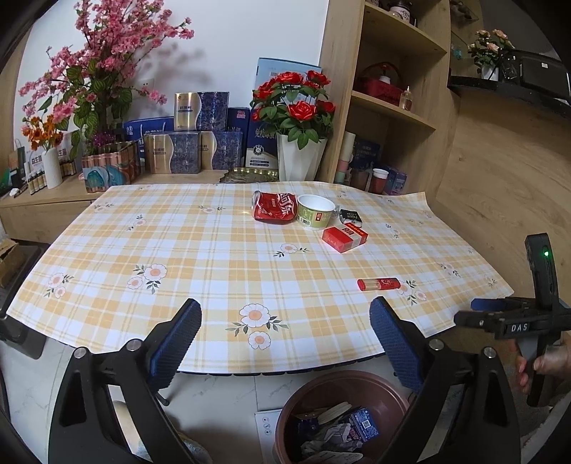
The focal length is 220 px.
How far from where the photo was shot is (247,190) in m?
0.62

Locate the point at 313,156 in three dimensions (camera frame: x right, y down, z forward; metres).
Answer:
(0.098, -0.269, 0.698)

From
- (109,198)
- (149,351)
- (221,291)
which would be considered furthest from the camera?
(109,198)

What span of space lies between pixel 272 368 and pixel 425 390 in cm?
20.2

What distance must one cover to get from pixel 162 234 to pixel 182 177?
0.44m

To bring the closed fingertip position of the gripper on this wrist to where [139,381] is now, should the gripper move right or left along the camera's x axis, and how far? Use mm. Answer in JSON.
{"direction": "left", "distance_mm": 46}

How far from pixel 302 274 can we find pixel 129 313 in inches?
10.76

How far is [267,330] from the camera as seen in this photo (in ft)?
0.84

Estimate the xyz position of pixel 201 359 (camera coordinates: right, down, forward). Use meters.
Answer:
(-0.092, 0.136, 0.206)

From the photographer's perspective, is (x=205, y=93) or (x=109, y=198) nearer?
(x=109, y=198)

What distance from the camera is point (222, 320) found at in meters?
0.26

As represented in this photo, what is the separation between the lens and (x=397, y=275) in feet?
1.27

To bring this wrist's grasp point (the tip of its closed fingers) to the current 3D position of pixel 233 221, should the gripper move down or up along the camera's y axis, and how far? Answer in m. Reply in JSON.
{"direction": "up", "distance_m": 0.068}

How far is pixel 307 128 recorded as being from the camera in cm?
60.9

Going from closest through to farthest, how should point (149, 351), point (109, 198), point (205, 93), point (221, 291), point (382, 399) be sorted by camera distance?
point (149, 351) < point (221, 291) < point (382, 399) < point (109, 198) < point (205, 93)

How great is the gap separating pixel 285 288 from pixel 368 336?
14.1 centimetres

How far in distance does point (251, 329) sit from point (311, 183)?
576 millimetres

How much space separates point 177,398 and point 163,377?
2.241 ft

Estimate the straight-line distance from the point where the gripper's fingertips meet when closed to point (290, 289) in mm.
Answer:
197

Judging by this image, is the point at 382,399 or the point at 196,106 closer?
the point at 382,399

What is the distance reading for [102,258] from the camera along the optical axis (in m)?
0.30

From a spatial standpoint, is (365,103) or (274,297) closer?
(274,297)

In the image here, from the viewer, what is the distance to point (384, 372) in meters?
0.66

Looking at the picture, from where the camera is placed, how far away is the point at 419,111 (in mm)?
710

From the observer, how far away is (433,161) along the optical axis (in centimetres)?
72.2

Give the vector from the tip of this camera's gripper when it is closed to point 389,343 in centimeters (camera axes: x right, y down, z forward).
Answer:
(4.9, 1.4, -4.6)

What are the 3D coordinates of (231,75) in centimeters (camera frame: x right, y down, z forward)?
(-23.1, -71.5, 76.2)
